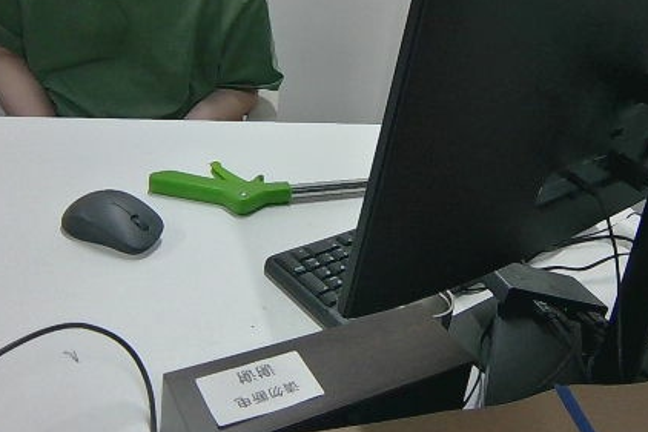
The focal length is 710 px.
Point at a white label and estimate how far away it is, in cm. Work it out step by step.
Location: (271, 385)
Edges: (205, 403), (310, 373)
Apparent size = sqrt((310 - 205)**2 + (403 - 373)**2) = 109 px
Real size ~ 7.7 cm
Depth = focal length * real size / apparent size = 710 * 7.7 / 109 = 50.2 cm
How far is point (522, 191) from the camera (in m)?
0.558
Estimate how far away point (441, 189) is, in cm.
48.8
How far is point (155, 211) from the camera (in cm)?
81.3
